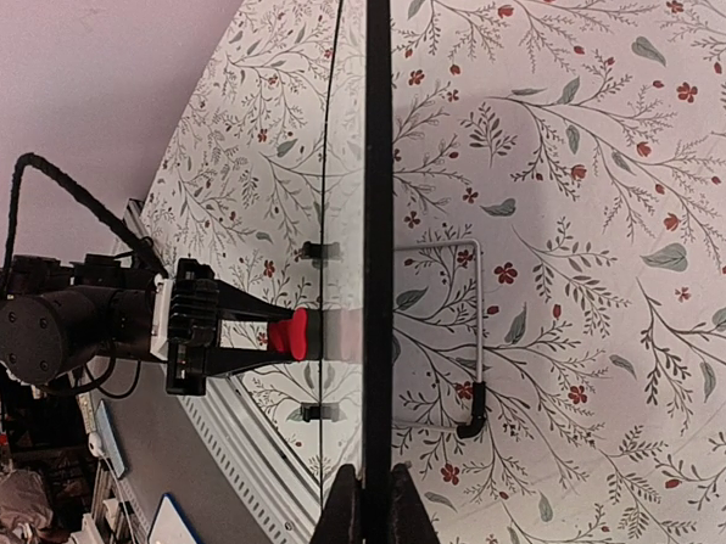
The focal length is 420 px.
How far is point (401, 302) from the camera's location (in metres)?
0.347

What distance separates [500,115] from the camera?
0.305 m

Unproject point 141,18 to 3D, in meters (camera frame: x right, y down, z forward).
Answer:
(-0.346, -0.392, 0.500)

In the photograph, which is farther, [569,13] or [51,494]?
[51,494]

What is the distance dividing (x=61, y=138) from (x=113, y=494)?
746 mm

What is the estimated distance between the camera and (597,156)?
260 mm

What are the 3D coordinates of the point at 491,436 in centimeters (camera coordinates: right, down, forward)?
(9.8, 12.6, 29.2)

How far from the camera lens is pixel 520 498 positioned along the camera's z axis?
0.893ft

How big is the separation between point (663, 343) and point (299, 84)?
0.440 metres

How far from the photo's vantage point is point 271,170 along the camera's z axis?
0.456 m

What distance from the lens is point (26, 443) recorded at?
2609 mm

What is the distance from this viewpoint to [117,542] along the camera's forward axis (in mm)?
685

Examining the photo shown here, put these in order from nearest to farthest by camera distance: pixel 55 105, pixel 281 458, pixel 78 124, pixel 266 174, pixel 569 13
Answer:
1. pixel 569 13
2. pixel 281 458
3. pixel 266 174
4. pixel 55 105
5. pixel 78 124

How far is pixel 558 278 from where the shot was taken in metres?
0.273

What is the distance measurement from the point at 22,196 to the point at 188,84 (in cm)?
36.2

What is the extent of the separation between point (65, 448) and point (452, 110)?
4.029 meters

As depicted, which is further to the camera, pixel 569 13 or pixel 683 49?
pixel 569 13

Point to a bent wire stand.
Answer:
(464, 331)
